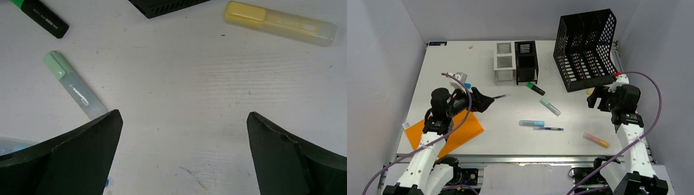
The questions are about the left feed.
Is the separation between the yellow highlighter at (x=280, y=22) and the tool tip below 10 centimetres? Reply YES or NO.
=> NO
